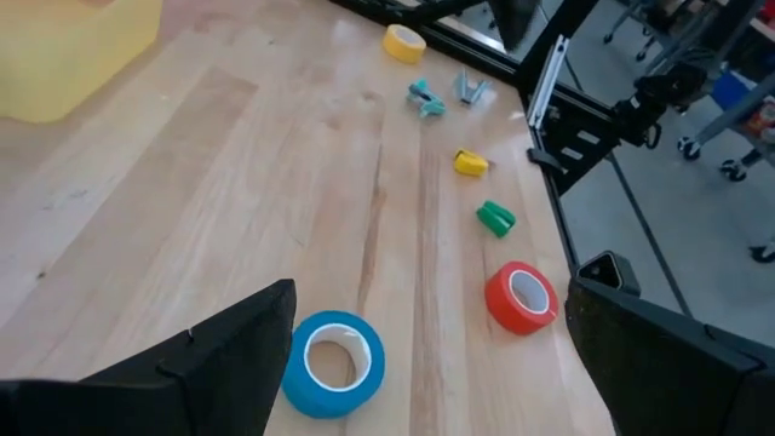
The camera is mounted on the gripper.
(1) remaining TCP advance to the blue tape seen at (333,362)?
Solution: ~4.5 in
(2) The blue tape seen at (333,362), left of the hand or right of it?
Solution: Left
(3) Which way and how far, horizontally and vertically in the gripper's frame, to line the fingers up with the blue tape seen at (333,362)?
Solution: Left 1.9 in, down 4.7 in
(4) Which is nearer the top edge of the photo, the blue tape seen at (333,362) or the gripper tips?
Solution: The gripper tips
